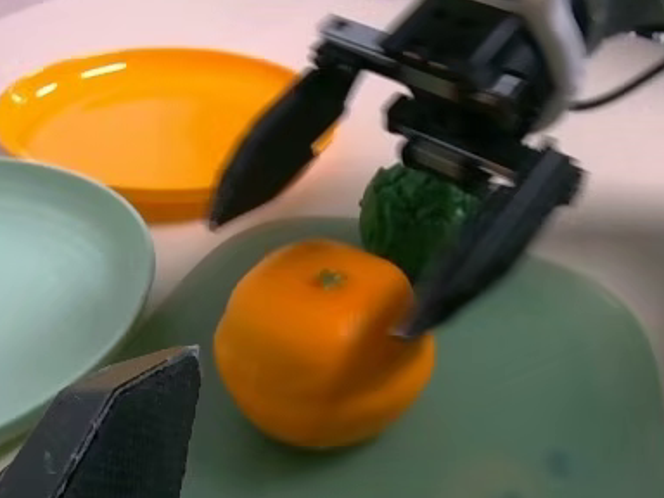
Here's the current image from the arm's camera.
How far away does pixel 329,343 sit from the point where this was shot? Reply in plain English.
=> In this image, the depth of pixel 329,343 is roughly 20.3 cm.
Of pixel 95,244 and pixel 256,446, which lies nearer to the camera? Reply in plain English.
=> From the camera's viewpoint, the closer of pixel 95,244 and pixel 256,446 is pixel 256,446.
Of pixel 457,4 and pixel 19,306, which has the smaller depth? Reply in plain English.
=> Comparing pixel 457,4 with pixel 19,306, the nearer to the camera is pixel 457,4.
